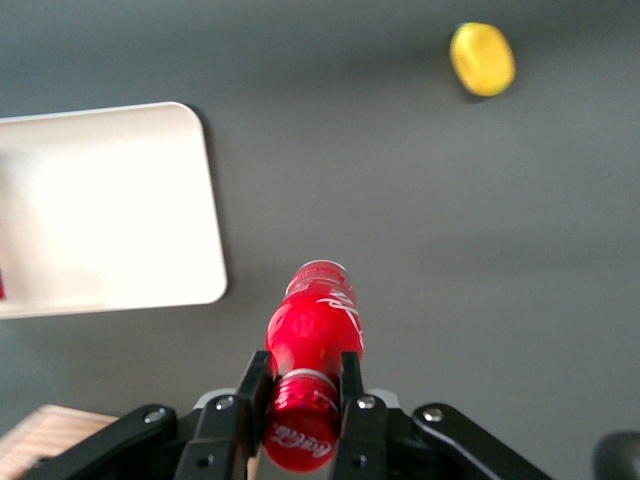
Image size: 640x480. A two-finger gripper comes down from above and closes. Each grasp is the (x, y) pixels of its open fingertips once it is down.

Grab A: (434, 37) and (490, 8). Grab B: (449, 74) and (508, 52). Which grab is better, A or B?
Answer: B

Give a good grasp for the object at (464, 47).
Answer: [[454, 89], [506, 37]]

